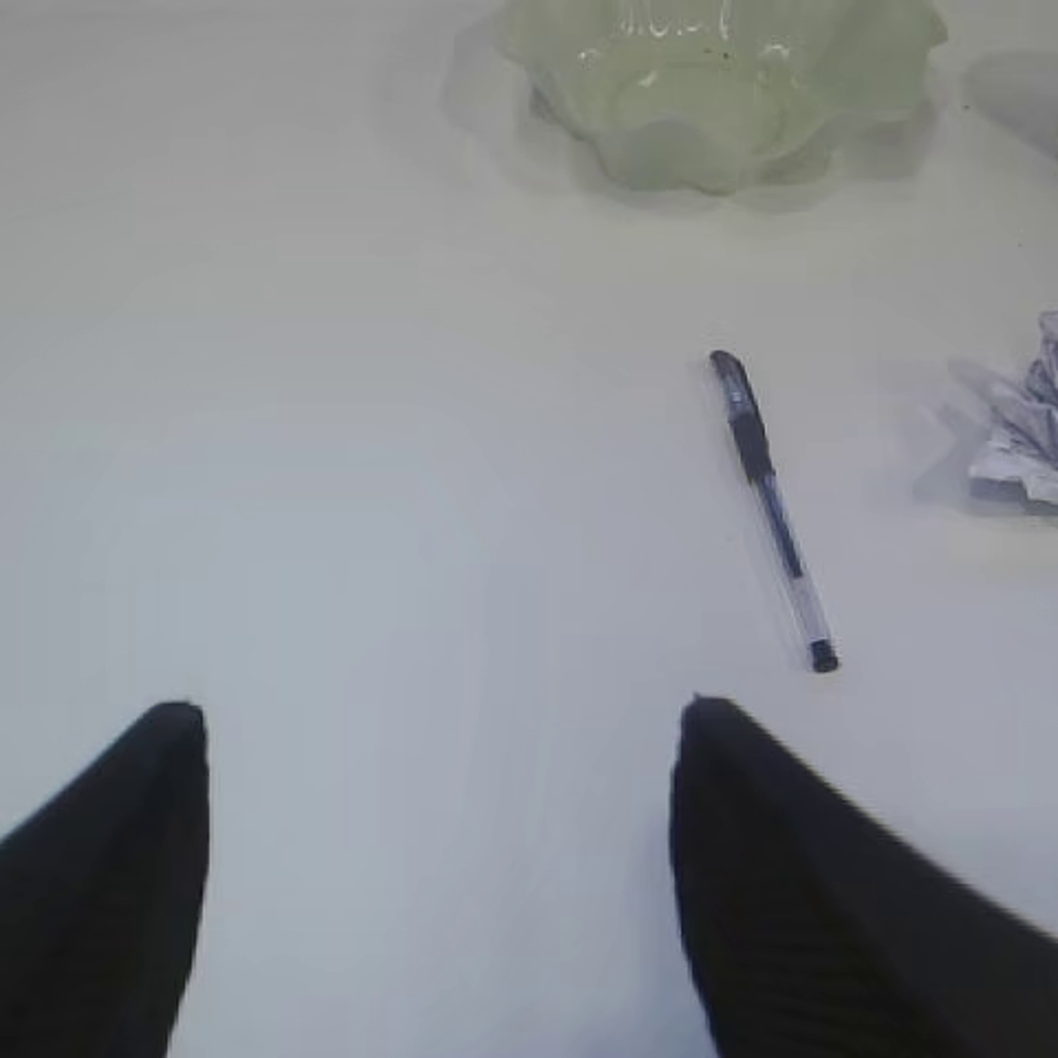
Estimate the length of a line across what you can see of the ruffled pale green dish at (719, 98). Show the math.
Physical size ≈ 17.6 cm
Edge pixels: (545, 96), (922, 96)
Size in pixels = 922 − 545 = 377 px
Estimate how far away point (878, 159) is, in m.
0.557
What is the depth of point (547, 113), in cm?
59.4
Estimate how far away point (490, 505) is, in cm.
42.9
